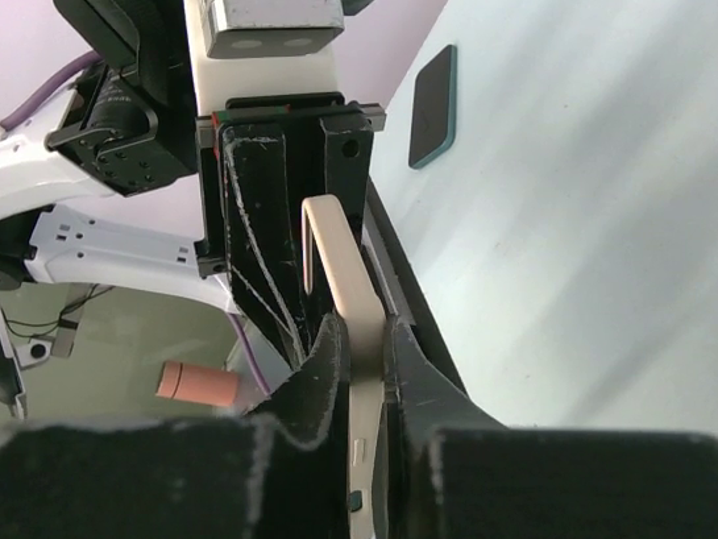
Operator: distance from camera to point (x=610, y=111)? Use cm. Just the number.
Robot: 36.6
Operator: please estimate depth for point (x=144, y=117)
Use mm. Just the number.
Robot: 290
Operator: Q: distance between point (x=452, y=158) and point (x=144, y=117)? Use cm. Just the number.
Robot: 33.1
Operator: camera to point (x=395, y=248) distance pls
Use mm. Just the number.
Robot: 593
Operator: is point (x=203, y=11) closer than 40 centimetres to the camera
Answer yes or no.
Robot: yes
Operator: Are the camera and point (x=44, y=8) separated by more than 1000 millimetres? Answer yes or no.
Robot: no
